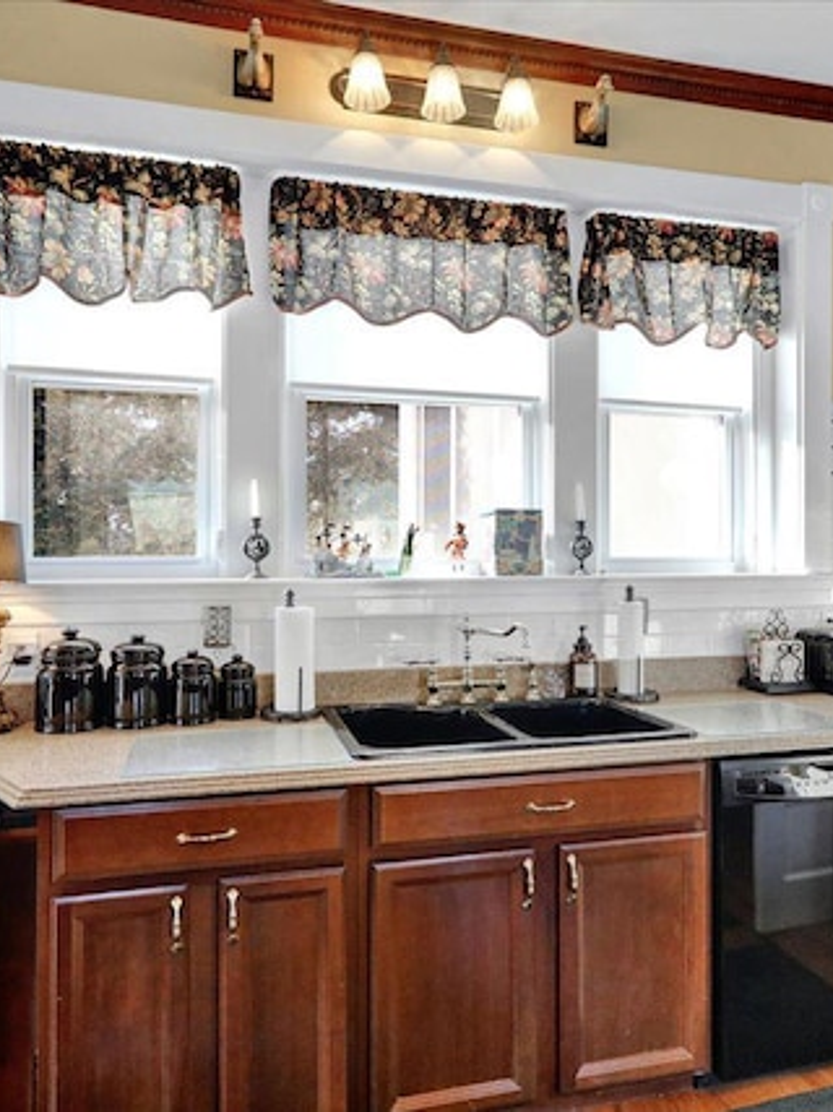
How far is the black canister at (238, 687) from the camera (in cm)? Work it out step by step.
Edges: (236, 653), (239, 720)
Actual span ≈ 18.6 cm
Apparent span = √((239 − 236)² + (720 − 653)²) = 67 px
Focal length ≈ 860 px
Depth = focal length × actual span ÷ apparent span = 860 × 18.6 ÷ 67 = 238.7 cm
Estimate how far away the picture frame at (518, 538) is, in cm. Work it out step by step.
Edges: (518, 509), (518, 575)
Actual span ≈ 21.4 cm
Apparent span = 575 − 509 = 66 px
Depth = focal length × actual span ÷ apparent span = 860 × 21.4 ÷ 66 = 278.8 cm
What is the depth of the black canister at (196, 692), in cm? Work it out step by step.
Edges: (192, 650), (195, 725)
Actual span ≈ 20.4 cm
Apparent span = √((195 − 192)² + (725 − 650)²) = 75 px
Depth = focal length × actual span ÷ apparent span = 860 × 20.4 ÷ 75 = 233.9 cm
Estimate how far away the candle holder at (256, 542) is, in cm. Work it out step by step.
Edges: (254, 515), (261, 578)
Actual span ≈ 18.7 cm
Apparent span = √((261 − 254)² + (578 − 515)²) = 63 px
Depth = focal length × actual span ÷ apparent span = 860 × 18.7 ÷ 63 = 255.3 cm
